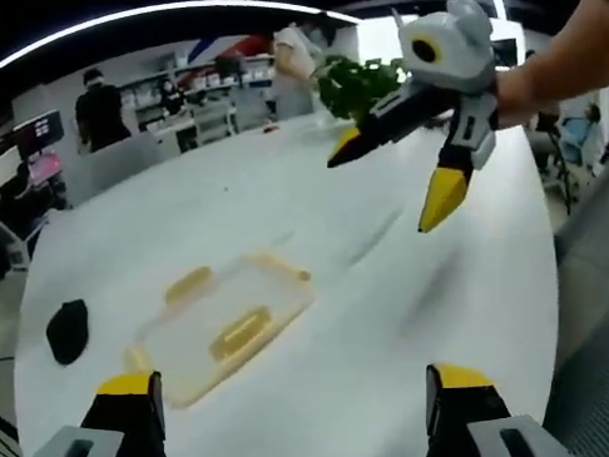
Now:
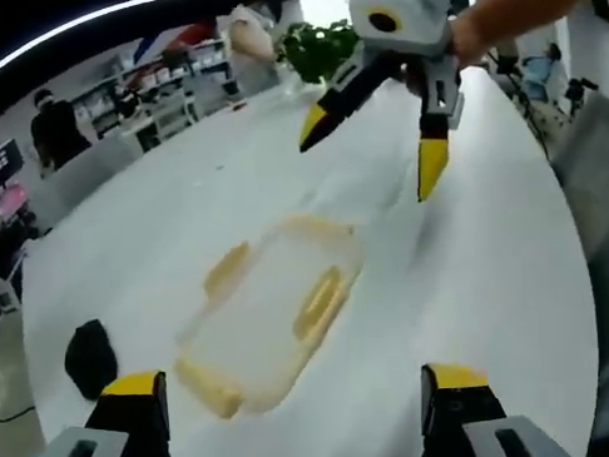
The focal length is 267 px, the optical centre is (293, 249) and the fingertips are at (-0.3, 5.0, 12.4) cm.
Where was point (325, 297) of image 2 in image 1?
[247, 331]
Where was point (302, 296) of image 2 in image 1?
[226, 325]
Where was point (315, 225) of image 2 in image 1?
[275, 265]
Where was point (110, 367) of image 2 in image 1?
[83, 341]
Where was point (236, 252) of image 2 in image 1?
[196, 274]
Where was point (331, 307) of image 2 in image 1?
[256, 341]
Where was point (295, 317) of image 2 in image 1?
[212, 341]
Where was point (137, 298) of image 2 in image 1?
[120, 291]
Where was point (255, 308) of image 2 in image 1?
[198, 326]
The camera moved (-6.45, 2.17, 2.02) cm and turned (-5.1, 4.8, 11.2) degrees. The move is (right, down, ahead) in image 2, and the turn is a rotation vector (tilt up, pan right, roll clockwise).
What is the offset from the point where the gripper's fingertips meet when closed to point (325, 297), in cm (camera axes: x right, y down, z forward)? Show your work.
Match in image 1: (247, 331)
Lens distortion: small
With the camera's turn undone = (247, 331) rotated by (5.1, -4.8, -11.2) degrees = (240, 316)
Shift in x = 240 − 325 = -85 px
Pixels from centre = 240 − 293 = -53 px
Depth = (focal length × move right − pixels from centre × move ahead) / shift = (267 × (-6.45) − (-53) × 2.02) / (-85) = (-1722.15 − (-107.06)) / (-85) = -1615.09 / (-85) = 19.0 cm
Right of the camera = (x − centre x) × depth / focal length = (325 − 293) × 19.0 / 267 = 2.3 cm
Down from the camera = (y − centre y) × depth / focal length = (297 − 249) × 19.0 / 267 = 3.4 cm
From the fingertips = (right, down, depth) − fingertips = (2.3, 3.4, 19.0) − (-0.3, 5.0, 12.4) = (2.6, -1.6, 6.6) cm
Between the fingers? no
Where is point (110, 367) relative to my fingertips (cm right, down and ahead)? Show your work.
Match in image 1: (83, 341)
Lens distortion: too large to triangulate
Depth ≈ 19.2 cm
Right of the camera ≈ -17.5 cm
Down from the camera ≈ 11.3 cm
From the fingertips = (right, down, depth) − fingertips = (-17.5, 11.3, 19.2) − (-0.3, 5.0, 12.4) = (-17.2, 6.3, 6.8) cm
Between the fingers? no
